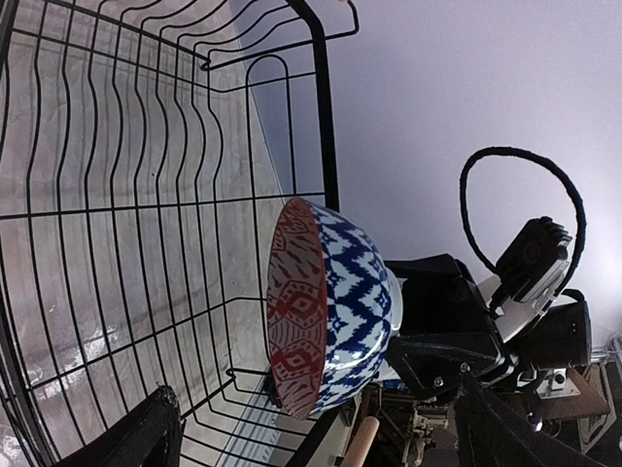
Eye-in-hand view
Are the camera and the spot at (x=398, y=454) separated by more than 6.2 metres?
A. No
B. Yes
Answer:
A. No
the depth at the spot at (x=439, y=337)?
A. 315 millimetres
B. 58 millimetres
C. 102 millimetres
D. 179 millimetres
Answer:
D. 179 millimetres
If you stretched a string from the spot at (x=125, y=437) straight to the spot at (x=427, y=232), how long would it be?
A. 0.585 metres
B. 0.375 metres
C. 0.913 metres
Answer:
A. 0.585 metres
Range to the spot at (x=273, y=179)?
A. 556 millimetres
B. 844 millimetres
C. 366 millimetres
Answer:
A. 556 millimetres
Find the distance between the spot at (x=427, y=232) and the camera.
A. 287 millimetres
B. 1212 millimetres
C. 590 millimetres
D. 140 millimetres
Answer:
C. 590 millimetres
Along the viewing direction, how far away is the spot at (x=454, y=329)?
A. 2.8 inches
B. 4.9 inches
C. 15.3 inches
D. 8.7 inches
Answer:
D. 8.7 inches
